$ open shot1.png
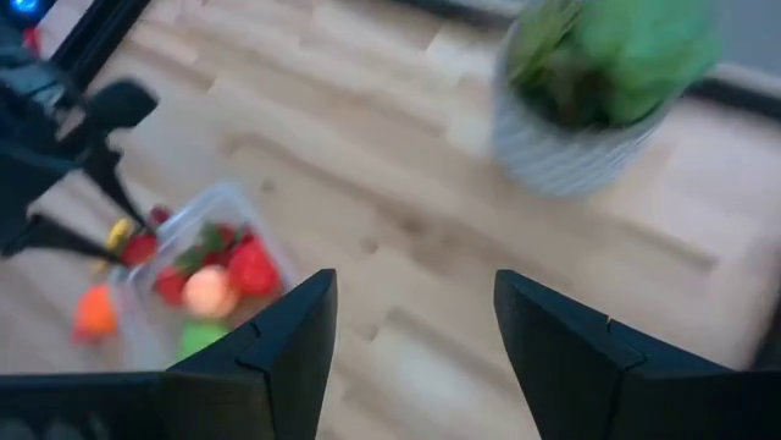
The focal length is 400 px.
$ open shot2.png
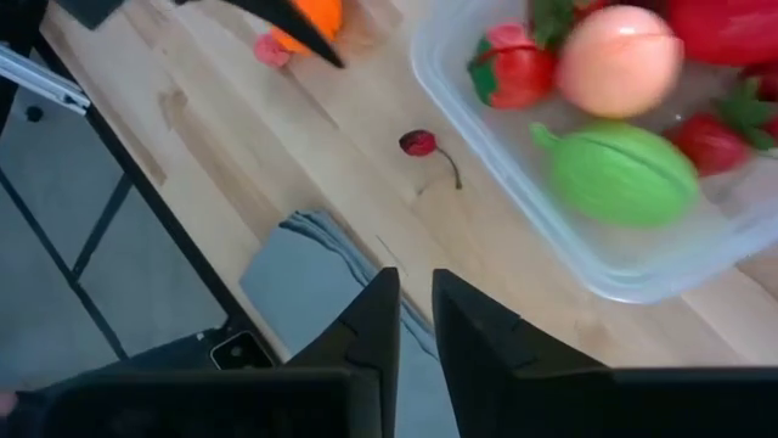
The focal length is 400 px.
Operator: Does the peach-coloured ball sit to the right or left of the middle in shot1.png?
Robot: left
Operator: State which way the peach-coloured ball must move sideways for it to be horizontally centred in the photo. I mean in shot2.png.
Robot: left
